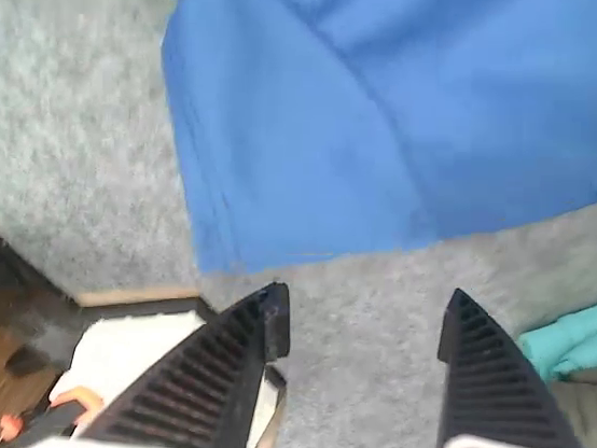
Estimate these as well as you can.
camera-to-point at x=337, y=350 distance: 0.244 m.
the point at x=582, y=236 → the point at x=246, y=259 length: 0.148 m.
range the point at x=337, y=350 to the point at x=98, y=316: 0.118 m.
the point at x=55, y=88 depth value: 0.192 m.
